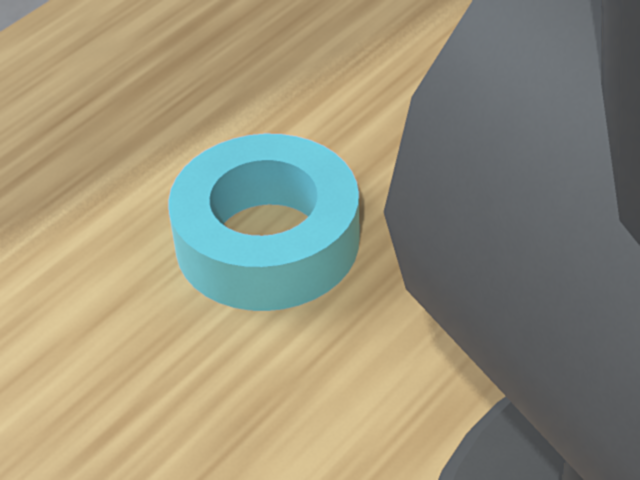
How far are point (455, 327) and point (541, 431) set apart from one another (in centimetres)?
2.3

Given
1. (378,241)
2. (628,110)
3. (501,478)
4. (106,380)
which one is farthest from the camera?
(378,241)

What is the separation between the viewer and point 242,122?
0.434 metres

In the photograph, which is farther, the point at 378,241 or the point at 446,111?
the point at 378,241

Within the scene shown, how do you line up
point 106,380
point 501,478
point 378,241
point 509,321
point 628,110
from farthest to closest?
point 378,241, point 106,380, point 501,478, point 509,321, point 628,110

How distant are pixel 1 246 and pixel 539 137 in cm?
24.6

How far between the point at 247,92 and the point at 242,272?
0.100 m

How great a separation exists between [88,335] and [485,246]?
0.645 feet

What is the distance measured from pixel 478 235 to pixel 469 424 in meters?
0.154

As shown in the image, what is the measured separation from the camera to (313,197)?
0.391 meters

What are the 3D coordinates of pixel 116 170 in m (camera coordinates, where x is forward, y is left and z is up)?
(0.419, 0.066, 0.023)

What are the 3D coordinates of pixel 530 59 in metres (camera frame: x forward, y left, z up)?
(0.192, -0.031, 0.027)

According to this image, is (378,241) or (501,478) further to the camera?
(378,241)

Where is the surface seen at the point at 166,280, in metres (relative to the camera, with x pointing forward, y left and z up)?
(0.385, 0.046, -0.012)

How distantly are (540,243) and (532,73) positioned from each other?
0.025 m

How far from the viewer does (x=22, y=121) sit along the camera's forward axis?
43.8 cm

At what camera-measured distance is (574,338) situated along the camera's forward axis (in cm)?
18.7

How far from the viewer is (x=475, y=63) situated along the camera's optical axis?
198 mm

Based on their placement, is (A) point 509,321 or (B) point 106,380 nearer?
(A) point 509,321

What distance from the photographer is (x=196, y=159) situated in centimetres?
39.3

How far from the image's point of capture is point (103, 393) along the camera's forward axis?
0.357m

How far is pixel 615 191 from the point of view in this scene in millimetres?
179

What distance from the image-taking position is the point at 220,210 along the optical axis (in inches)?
15.57
